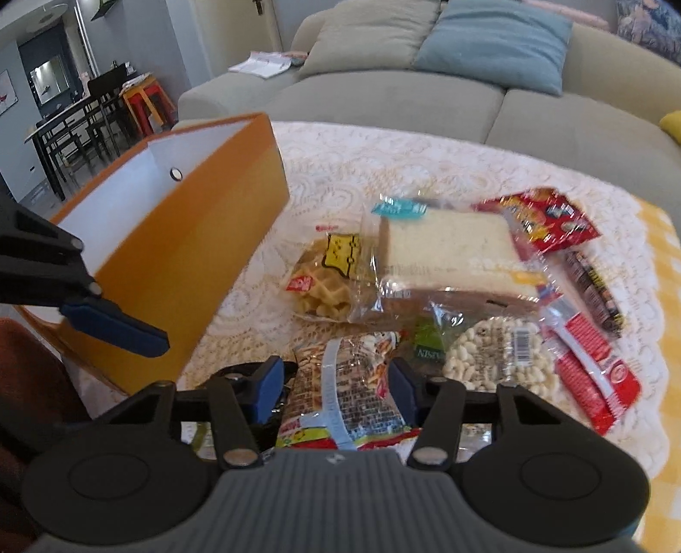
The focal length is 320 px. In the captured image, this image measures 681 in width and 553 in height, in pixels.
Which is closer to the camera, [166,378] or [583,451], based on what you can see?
[583,451]

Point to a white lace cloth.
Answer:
(363, 160)

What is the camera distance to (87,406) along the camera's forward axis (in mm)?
213

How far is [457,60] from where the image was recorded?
26.86 inches

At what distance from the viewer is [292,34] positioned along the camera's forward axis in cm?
133.8

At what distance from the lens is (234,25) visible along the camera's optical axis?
1989 millimetres

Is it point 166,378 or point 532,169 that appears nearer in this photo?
point 166,378

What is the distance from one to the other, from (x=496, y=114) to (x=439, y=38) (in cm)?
37.6

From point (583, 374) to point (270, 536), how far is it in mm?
222

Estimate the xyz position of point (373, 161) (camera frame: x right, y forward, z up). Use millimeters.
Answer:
(44, 420, 157)

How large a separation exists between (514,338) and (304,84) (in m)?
0.93

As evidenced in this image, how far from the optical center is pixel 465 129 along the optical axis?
51.1cm

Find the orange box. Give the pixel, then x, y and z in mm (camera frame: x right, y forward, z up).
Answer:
(178,238), at (-117, 213, 29)

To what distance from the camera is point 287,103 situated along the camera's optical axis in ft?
2.39

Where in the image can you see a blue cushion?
[497,44]

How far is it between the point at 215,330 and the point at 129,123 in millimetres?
3261

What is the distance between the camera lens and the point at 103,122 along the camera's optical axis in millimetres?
2247

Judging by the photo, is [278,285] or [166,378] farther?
[278,285]

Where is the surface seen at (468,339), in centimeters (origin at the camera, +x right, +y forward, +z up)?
(7.2, 17.2, -3.5)

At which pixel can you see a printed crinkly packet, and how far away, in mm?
(342, 401), 151 mm

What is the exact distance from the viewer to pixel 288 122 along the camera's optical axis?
0.60 meters
